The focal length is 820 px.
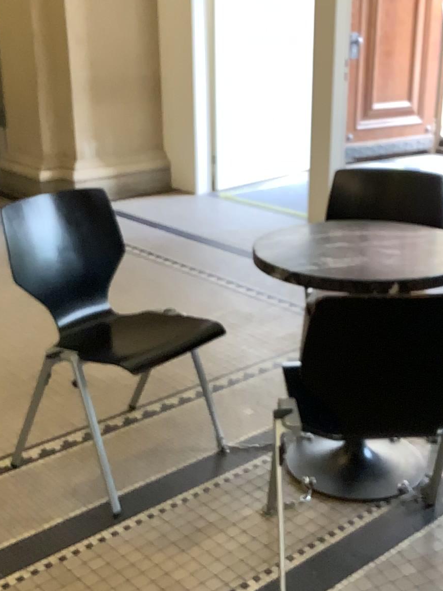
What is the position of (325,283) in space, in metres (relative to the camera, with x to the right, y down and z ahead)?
(0.25, -0.03, 1.98)

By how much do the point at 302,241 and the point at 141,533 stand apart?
95cm

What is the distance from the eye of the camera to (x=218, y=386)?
3.11 metres

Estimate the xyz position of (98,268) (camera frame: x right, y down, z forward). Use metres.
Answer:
(-0.40, -0.09, 2.73)

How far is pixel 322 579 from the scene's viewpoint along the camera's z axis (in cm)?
209

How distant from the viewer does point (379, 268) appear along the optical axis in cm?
217

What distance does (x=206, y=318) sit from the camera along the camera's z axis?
380 cm

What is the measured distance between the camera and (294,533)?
2.27 m

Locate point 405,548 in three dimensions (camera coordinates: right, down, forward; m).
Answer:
(0.50, 0.68, 2.19)

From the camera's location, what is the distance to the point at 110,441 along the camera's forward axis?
9.01 ft

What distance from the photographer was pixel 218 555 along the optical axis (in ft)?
7.18

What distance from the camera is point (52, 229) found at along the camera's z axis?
258cm

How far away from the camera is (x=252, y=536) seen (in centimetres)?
226
